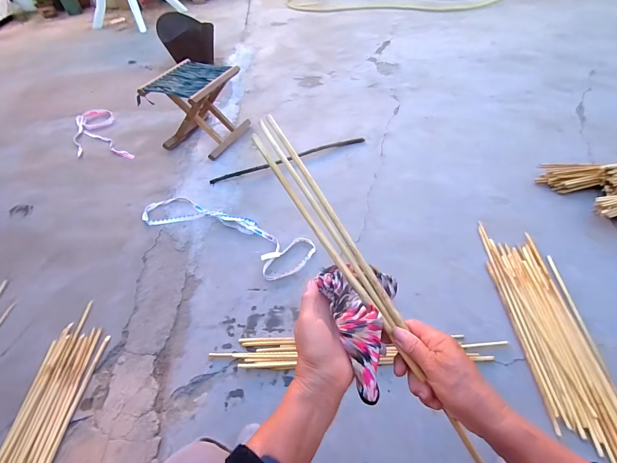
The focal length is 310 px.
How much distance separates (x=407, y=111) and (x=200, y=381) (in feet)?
4.28

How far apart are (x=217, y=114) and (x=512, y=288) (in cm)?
124.3

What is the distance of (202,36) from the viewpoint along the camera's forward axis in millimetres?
1637

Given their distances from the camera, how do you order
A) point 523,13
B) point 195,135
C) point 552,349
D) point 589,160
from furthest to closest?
point 523,13 > point 195,135 > point 589,160 > point 552,349

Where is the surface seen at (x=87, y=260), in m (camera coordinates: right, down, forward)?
(-0.712, 0.094, 1.009)

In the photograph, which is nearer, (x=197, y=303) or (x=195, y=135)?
(x=197, y=303)

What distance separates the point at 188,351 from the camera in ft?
2.63

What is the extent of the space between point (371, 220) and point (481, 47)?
4.670 feet

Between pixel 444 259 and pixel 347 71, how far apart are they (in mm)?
1249

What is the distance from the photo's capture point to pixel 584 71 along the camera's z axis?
1.50m

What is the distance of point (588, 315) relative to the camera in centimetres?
74.8

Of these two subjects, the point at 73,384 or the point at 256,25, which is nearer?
the point at 73,384

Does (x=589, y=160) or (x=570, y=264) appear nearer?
(x=570, y=264)

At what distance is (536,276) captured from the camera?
0.83 metres

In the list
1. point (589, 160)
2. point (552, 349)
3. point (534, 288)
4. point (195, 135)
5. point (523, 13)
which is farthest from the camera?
point (523, 13)

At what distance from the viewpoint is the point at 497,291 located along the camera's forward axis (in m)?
0.83

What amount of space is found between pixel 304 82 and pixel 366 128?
54.2cm

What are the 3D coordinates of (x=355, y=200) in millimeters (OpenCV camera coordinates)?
(167, -110, 1100)

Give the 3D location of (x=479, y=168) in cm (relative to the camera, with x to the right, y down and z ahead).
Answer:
(60.5, -22.3, 111.1)

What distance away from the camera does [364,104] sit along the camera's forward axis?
4.822 feet

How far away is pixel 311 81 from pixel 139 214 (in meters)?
1.11

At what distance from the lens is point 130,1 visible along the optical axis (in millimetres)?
2089

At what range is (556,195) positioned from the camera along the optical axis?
3.329ft
